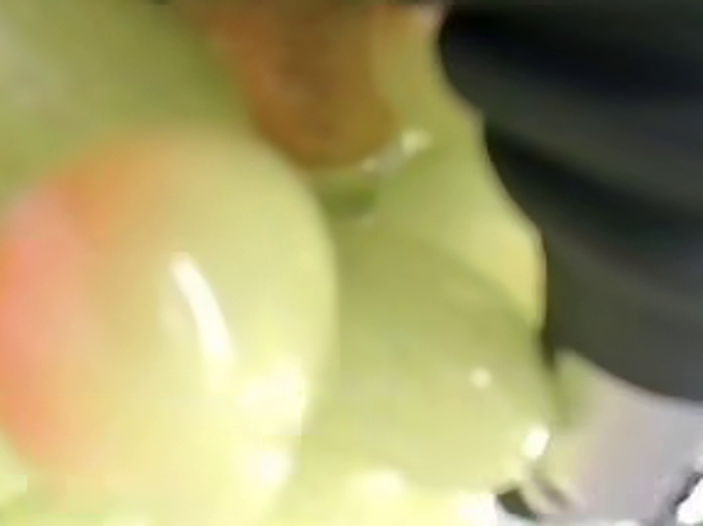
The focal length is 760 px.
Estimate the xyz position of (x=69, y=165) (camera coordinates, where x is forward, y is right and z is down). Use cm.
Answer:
(6.2, -2.3, -0.8)

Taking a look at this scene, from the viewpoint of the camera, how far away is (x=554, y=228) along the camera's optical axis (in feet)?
0.21

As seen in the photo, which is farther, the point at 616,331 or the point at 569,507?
the point at 569,507

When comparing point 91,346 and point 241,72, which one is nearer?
point 91,346

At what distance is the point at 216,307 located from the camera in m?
0.06

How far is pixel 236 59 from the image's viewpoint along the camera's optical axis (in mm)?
86

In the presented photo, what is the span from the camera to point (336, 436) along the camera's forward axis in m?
0.08

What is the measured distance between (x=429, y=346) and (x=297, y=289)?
17 mm

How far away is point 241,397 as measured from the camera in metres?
0.06

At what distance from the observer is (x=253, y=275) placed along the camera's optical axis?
61 mm

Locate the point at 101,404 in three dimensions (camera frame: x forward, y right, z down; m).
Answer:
(0.057, -0.020, 0.011)

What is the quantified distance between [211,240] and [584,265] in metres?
0.03

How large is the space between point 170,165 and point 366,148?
3.3 centimetres

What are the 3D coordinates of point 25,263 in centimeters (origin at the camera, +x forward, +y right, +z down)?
(6.1, -2.6, 0.0)

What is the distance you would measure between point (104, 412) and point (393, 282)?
0.03 m

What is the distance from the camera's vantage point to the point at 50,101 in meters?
0.07

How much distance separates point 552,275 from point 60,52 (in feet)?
0.15

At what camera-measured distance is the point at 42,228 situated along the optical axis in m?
0.06

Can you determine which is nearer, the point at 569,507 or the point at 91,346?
the point at 91,346

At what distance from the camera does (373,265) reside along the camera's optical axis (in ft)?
0.26
